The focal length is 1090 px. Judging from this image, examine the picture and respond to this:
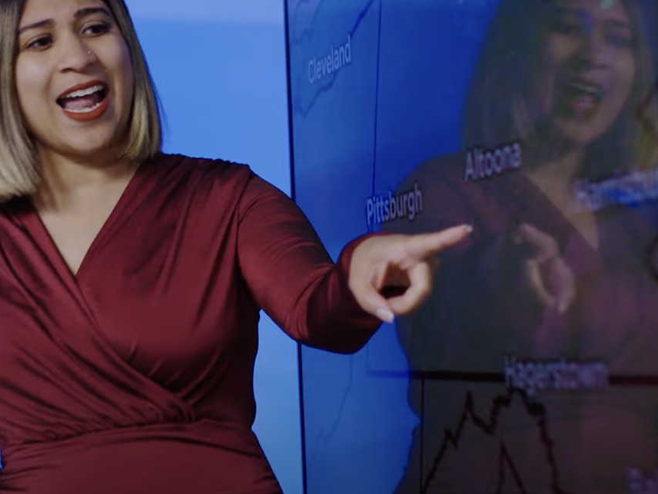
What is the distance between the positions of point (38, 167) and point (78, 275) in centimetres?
19

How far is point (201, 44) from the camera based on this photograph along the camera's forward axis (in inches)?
82.5

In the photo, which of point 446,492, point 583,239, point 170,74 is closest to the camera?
point 583,239

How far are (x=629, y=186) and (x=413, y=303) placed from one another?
0.37 metres

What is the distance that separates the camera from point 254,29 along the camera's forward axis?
2.18 m

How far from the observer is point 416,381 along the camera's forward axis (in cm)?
185

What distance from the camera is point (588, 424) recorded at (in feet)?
4.34

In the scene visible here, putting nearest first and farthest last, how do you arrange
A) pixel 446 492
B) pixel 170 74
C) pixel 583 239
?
pixel 583 239, pixel 446 492, pixel 170 74

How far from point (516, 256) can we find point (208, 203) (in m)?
0.42

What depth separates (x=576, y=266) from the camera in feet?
4.38

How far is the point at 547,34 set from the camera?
4.52 ft

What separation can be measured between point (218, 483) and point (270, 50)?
3.64ft

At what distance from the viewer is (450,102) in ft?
5.49

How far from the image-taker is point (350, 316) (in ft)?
3.75

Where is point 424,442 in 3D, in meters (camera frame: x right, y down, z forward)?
(0.16, 0.32, 1.82)

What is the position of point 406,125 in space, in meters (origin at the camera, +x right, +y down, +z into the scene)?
(0.13, -0.20, 1.84)

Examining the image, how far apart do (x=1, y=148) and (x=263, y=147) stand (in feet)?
2.66

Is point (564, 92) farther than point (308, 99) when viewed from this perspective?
No

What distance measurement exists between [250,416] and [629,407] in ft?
1.58

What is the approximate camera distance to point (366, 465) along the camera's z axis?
2054 millimetres

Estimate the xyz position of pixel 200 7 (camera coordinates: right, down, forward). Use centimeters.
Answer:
(-25, -46, 209)

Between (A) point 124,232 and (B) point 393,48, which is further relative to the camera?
(B) point 393,48

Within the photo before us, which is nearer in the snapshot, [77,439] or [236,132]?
[77,439]
